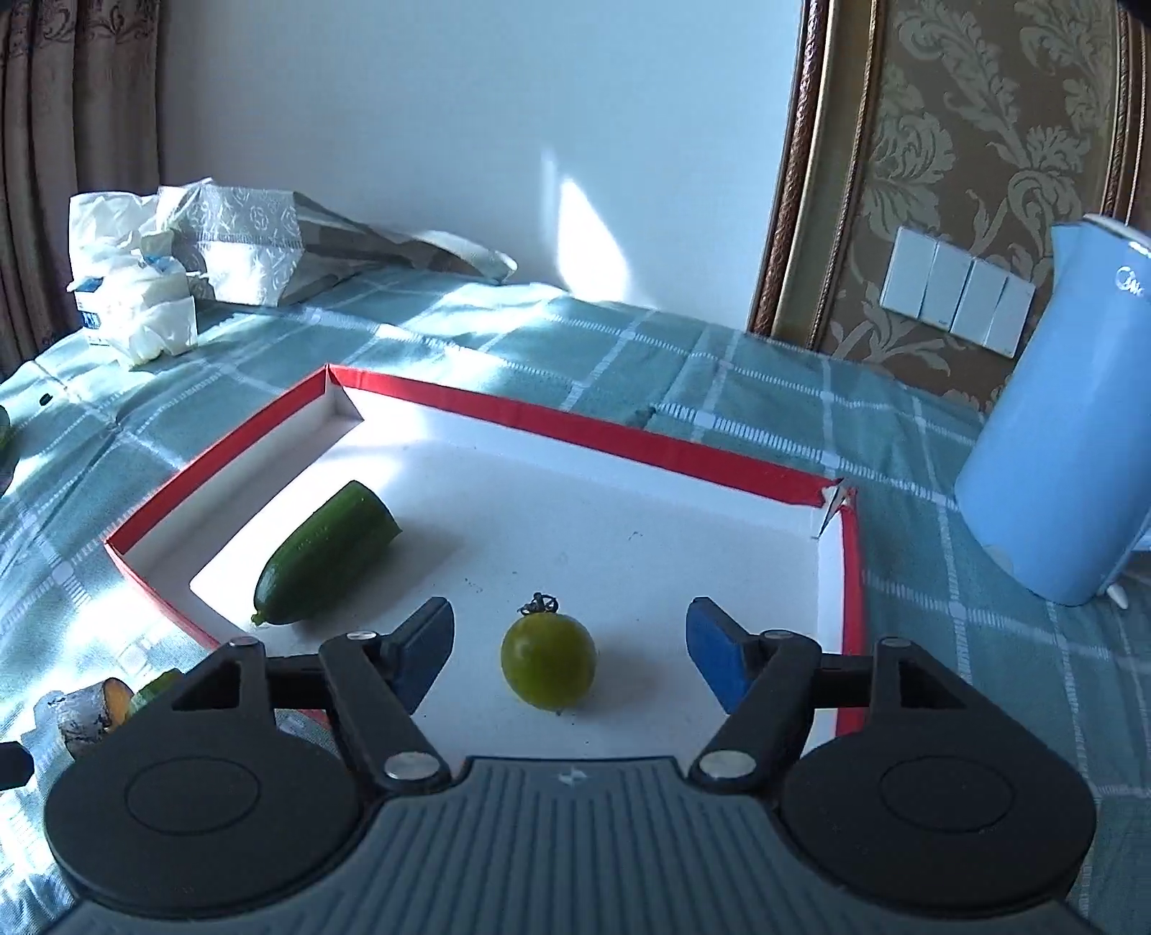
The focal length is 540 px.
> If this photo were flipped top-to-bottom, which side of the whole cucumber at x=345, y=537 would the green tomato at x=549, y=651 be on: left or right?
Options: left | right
right
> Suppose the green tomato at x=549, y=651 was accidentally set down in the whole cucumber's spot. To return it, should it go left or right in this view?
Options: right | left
right
